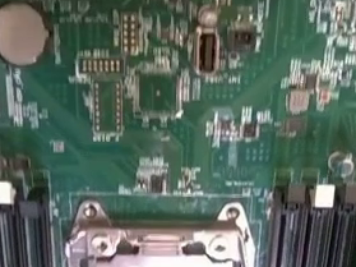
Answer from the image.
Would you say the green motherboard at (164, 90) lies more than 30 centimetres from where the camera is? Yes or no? No.
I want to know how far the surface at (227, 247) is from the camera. 19.4 centimetres.
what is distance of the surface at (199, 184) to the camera 19.5 centimetres.
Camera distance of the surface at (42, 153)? 19.1 centimetres.
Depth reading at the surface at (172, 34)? 18.4 centimetres.
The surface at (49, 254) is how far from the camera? 19.6 centimetres.
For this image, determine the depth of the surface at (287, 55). 18.7 centimetres.
